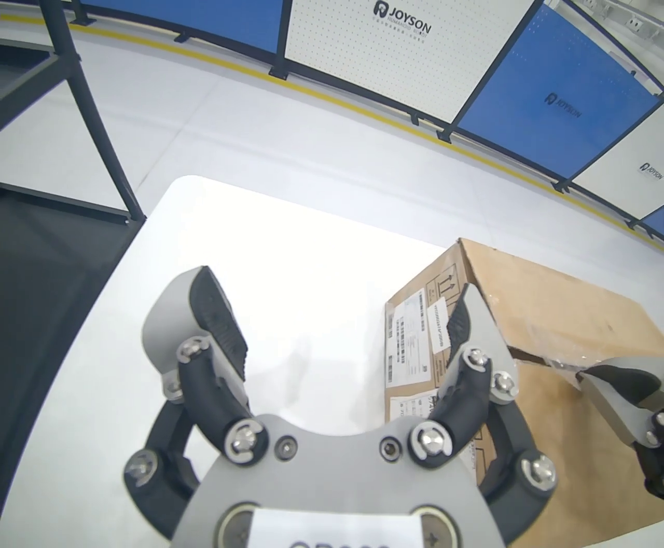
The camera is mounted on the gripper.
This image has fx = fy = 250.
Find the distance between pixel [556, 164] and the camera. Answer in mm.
2335 mm
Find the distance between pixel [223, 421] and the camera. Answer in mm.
62 mm
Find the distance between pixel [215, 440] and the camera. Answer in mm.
61 mm
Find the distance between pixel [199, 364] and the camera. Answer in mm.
73 mm
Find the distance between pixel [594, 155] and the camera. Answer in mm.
2212 mm
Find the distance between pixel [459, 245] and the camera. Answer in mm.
231 mm
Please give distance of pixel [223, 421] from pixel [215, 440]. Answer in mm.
5 mm
